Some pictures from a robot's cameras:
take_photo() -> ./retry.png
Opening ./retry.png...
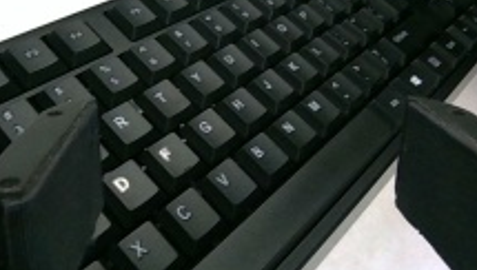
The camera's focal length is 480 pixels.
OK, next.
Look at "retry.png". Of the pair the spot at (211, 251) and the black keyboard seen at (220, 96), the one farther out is the black keyboard seen at (220, 96).
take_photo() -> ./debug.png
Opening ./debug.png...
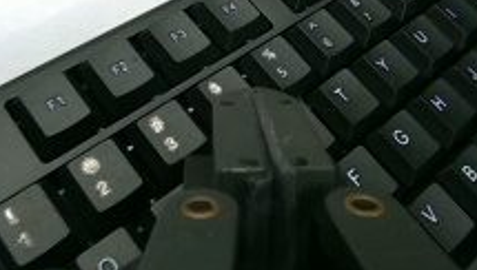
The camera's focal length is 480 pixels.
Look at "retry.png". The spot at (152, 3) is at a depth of 20.4 centimeters.
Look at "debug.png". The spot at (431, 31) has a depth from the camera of 15.2 centimeters.
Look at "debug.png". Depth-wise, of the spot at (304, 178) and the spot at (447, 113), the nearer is the spot at (304, 178).
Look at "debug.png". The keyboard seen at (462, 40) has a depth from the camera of 15.5 centimeters.
